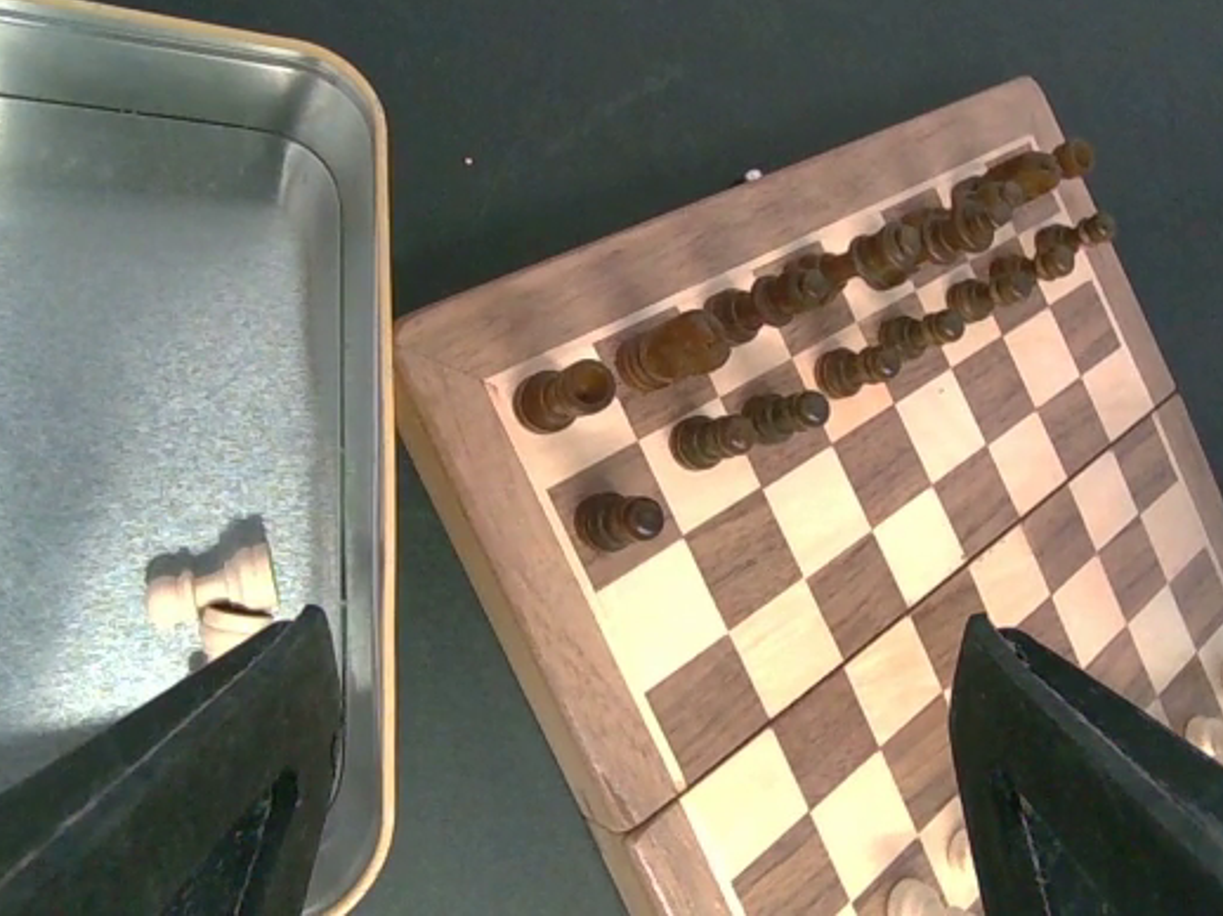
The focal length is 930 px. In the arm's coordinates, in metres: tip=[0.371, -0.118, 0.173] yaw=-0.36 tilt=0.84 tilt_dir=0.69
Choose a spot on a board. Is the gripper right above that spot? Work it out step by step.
Board: pixel (657, 655)
Spot straight below the gripper: (389, 633)
Offset right in the image ≈ 0.080 m
Offset up in the image ≈ -0.007 m
Image right, in the arm's axes = (cos(yaw), sin(yaw)) = (cos(-0.36), sin(-0.36)) = (0.936, -0.352)
Image up, in the arm's axes = (-sin(yaw), cos(yaw)) = (0.352, 0.936)
Move = offset right × image right + offset up × image up = 0.080 × (0.936, -0.352) + (-0.007) × (0.352, 0.936) = (0.072, -0.035) m
Target = tip + move = (0.371, -0.118) + (0.072, -0.035) = (0.443, -0.153) m
Length of the move = √(0.072² + (-0.035)²) = 0.080 m
Lined up (within 0.02 m)? 0.080 ≥ 0.02, so no
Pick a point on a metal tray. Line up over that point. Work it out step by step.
Metal tray: pixel (138, 201)
Spot straight below the gripper: (389, 633)
Offset right in the image ≈ -0.058 m
Offset up in the image ≈ 0.102 m
Image right, in the arm's axes = (cos(yaw), sin(yaw)) = (cos(-0.36), sin(-0.36)) = (0.936, -0.352)
Image up, in the arm's axes = (-sin(yaw), cos(yaw)) = (0.352, 0.936)
Move = offset right × image right + offset up × image up = -0.058 × (0.936, -0.352) + 0.102 × (0.352, 0.936) = (-0.018, 0.116) m
Target = tip + move = (0.371, -0.118) + (-0.018, 0.116) = (0.353, -0.002) m
Length of the move = √((-0.018)² + 0.116²) = 0.117 m
Lined up before moving (within 0.02 m)? 0.117 ≥ 0.02, so no
